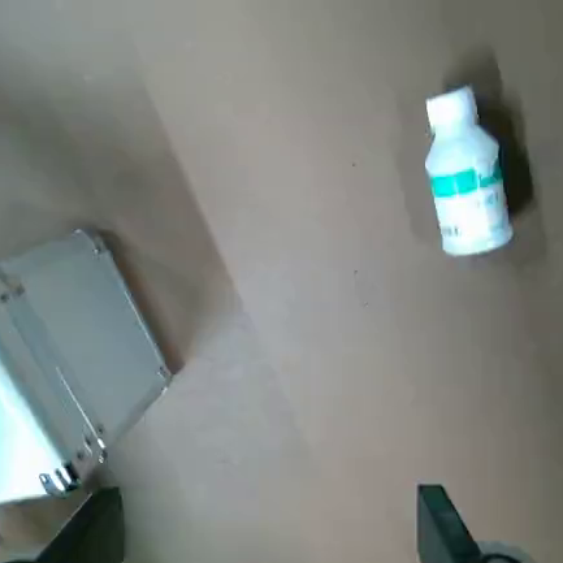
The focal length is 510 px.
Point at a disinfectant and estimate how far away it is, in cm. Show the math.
Location: (463, 165)
Edges: (452, 92), (477, 252)
Size in pixels = sqrt((477 - 452)**2 + (252 - 92)**2) = 162 px
True size ~ 10.0 cm
Distance from the camera = focal length * true size / size in pixels = 510 * 10.0 / 162 = 31.5 cm
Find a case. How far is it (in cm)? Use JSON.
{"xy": [24, 360], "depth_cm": 32.6}
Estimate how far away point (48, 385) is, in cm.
33.8
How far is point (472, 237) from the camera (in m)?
0.322
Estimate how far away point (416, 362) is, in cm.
41.5
